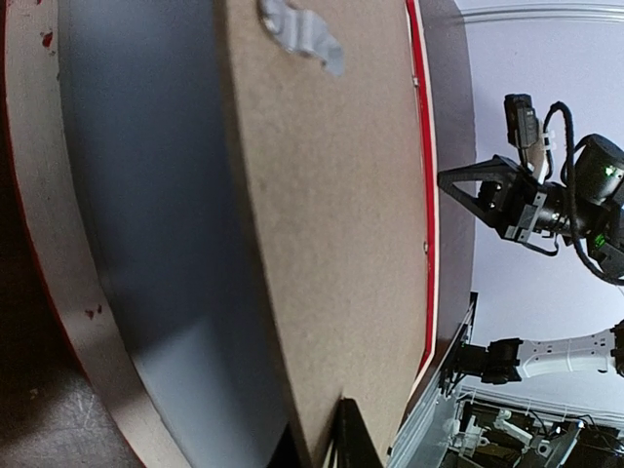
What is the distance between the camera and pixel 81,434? 3.2 inches
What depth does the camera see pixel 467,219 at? 23.8 inches
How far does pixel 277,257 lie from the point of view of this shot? 2.5 inches
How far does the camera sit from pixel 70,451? 3.0 inches
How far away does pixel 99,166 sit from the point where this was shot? 3.3 inches
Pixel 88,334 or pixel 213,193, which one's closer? pixel 88,334
